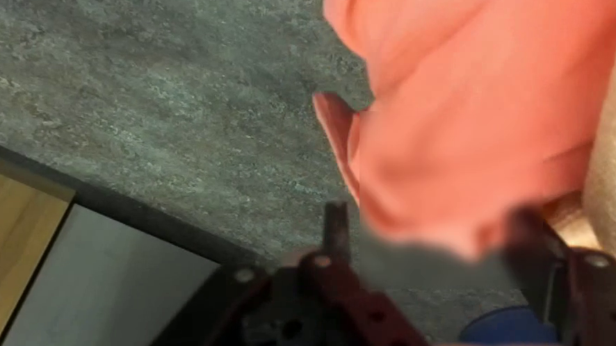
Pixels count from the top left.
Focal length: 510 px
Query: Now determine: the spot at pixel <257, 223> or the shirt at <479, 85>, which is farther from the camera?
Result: The spot at pixel <257, 223>.
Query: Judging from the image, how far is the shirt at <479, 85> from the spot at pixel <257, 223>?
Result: 1.67 m.
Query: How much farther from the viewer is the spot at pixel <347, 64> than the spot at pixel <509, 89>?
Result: 1.21 m.
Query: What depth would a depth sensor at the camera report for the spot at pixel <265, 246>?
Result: 1.88 m.
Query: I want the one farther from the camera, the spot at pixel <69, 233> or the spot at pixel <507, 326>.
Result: The spot at pixel <507, 326>.
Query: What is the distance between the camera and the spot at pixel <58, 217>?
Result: 1.48 m.
